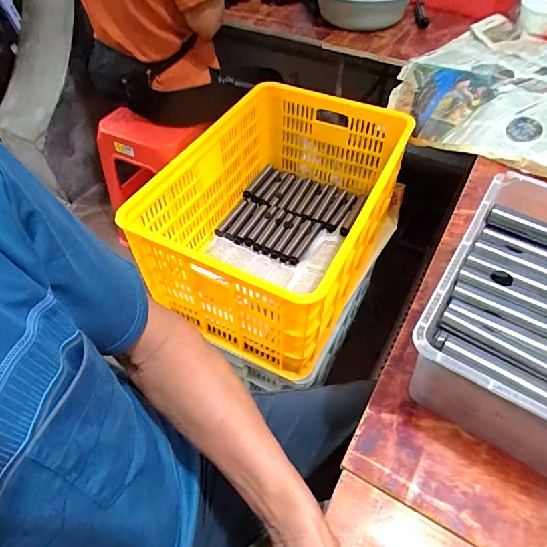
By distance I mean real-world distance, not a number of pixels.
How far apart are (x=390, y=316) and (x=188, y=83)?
0.97 metres

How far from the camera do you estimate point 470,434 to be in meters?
0.45

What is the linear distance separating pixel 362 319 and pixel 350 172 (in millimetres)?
548

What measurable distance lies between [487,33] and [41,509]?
4.458 feet

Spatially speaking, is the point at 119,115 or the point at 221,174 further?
the point at 119,115

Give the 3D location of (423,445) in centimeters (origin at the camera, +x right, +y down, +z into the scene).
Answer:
(16.5, 18.8, 43.9)

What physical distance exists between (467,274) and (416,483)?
23.7 centimetres

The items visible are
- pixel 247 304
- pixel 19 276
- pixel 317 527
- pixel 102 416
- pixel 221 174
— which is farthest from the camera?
pixel 221 174

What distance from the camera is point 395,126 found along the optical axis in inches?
38.28

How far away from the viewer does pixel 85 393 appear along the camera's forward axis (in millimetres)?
269

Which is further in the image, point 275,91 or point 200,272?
point 275,91

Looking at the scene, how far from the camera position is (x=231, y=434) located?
0.37 meters

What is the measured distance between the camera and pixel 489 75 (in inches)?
36.10

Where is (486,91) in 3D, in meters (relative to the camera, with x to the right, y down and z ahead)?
(0.453, -0.387, 0.852)

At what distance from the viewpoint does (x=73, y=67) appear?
1.43 meters

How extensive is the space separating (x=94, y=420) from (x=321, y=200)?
982 millimetres

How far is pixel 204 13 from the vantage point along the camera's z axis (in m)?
0.98

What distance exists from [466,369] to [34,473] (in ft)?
1.07

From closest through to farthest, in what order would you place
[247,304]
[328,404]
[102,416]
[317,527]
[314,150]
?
[102,416] → [317,527] → [328,404] → [247,304] → [314,150]

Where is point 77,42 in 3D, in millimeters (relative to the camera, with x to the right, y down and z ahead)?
(-667, -788, 1366)

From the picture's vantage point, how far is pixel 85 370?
0.890 ft

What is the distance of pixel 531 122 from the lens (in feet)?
2.61
